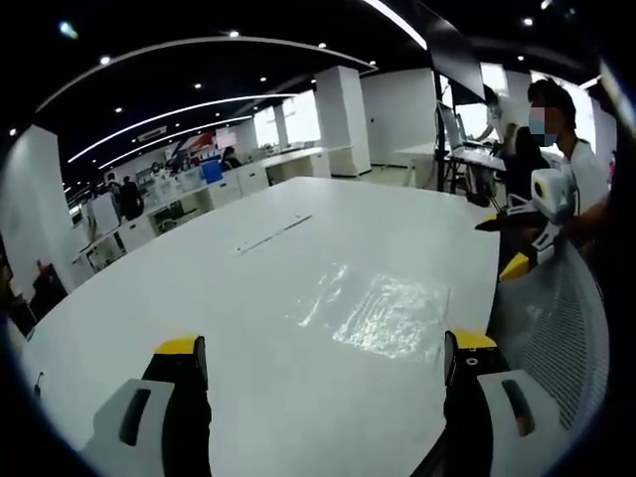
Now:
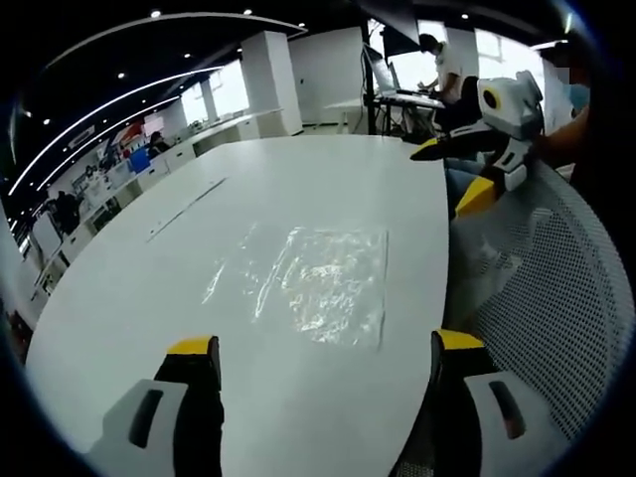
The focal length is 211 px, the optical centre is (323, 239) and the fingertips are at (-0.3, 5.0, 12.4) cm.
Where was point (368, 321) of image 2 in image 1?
[429, 349]
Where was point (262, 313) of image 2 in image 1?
[341, 337]
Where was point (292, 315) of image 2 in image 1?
[366, 340]
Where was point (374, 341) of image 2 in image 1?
[431, 365]
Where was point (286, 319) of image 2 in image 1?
[360, 343]
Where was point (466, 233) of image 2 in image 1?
[507, 296]
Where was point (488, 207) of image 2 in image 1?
[522, 276]
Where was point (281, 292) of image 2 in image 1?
[358, 321]
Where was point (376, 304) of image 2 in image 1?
[436, 338]
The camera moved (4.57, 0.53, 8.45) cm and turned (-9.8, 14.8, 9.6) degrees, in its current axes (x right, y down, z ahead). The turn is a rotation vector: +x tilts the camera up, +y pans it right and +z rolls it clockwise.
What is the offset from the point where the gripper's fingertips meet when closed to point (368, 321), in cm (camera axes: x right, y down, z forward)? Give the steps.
Same point in image 1: (429, 349)
Lens distortion: too large to triangulate
Depth by eye ~ 19.7 cm
Right of the camera ~ 4.5 cm
Down from the camera ~ 8.3 cm
Offset = (right, down, depth) - fingertips = (4.5, 8.3, 19.7) - (-0.3, 5.0, 12.4) = (4.8, 3.3, 7.3) cm
Between the fingers? no
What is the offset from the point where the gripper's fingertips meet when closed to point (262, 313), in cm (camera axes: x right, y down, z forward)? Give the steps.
Same point in image 1: (341, 337)
Lens distortion: too large to triangulate
Depth by eye ~ 21.9 cm
Right of the camera ~ -6.8 cm
Down from the camera ~ 8.3 cm
Offset = (right, down, depth) - fingertips = (-6.8, 8.3, 21.9) - (-0.3, 5.0, 12.4) = (-6.5, 3.3, 9.5) cm
Between the fingers? no
